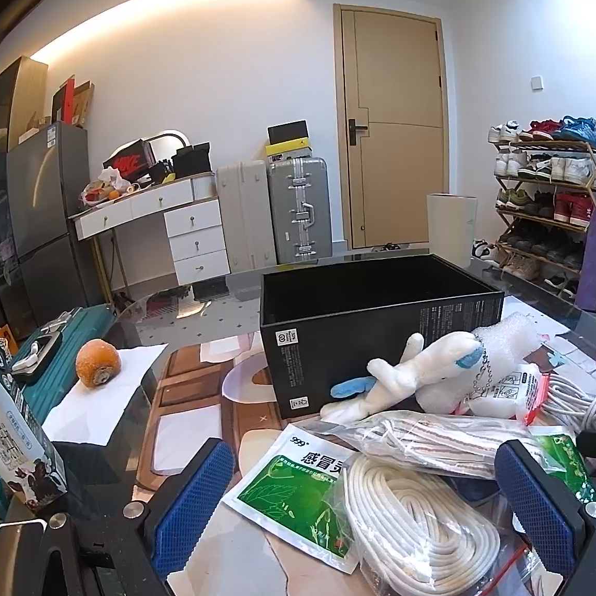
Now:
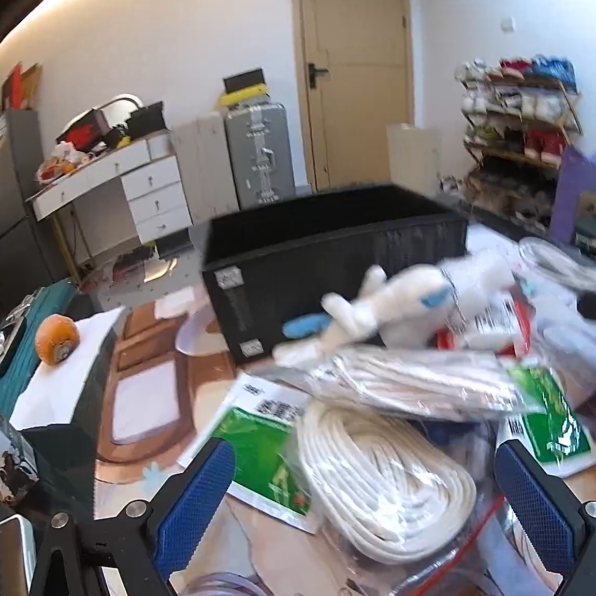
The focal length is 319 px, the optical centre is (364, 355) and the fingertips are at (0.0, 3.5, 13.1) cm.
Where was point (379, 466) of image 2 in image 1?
[415, 516]
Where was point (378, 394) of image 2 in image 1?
[419, 453]
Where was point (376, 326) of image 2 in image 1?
[415, 387]
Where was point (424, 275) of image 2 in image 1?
[460, 339]
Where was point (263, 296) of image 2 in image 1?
[315, 356]
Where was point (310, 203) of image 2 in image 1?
[356, 269]
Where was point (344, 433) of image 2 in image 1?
[386, 487]
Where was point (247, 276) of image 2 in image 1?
[301, 336]
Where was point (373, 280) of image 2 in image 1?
[415, 346]
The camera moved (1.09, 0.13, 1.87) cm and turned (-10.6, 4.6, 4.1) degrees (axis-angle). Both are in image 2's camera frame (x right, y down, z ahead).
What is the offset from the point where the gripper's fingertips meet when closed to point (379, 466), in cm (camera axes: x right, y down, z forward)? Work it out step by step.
In image 1: (415, 516)
Lens distortion: too large to triangulate
Depth by eye ≈ 12.9 cm
Right of the camera ≈ 0.6 cm
Down from the camera ≈ 4.7 cm
Offset = (right, down, depth) − fingertips = (0.6, 4.7, 12.9) − (0.0, 3.5, 13.1) = (0.6, 1.2, -0.2) cm
Between the fingers? maybe
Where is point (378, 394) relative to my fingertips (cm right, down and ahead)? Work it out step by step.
In image 1: (419, 453)
Lens distortion: too large to triangulate
Depth by eye ≈ 12.8 cm
Right of the camera = (x − centre x) × depth ÷ focal length = (378 − 364) × 12.8 ÷ 319 = 0.6 cm
Down from the camera = (y − centre y) × depth ÷ focal length = (394 − 355) × 12.8 ÷ 319 = 1.6 cm
Offset = (right, down, depth) − fingertips = (0.6, 1.6, 12.8) − (0.0, 3.5, 13.1) = (0.6, -1.9, -0.3) cm
Between the fingers? no
